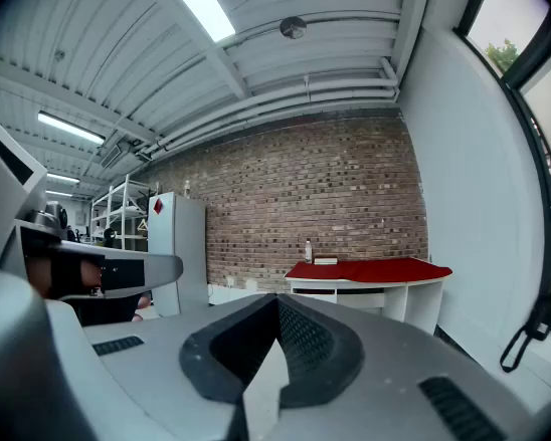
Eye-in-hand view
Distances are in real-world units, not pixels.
I want to know how far the spot at pixel column 349, row 189 is from the spot at pixel column 160, row 175. A rough figure will do.
3.3 metres.

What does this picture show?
It shows a gripper held up in an industrial-style room with a brick wall, a red-topped white table and a tall white cabinet.

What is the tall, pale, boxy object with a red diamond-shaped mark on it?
A tall white cabinet

what depth is the spot at pixel column 301, row 93 at
A rough figure will do.
1.5 metres.

Work out whether the spot at pixel column 238, row 294 or the desk seen at column 367, row 270 is the more distant one.
The spot at pixel column 238, row 294.

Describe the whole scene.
A wide-angle view from a gripper shows a room with a brick wall, a white side wall and a white ceiling with pipes and bright lights. A white table with a red covering stands against the bricks, with a bottle on top. To the left are a tall white cabinet and white shelving, and part of a hand shows near the gripper.

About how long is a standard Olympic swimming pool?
A standard Olympic swimming pool is 50 metres long.

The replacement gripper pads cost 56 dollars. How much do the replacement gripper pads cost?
The replacement gripper pads cost 56 dollars.

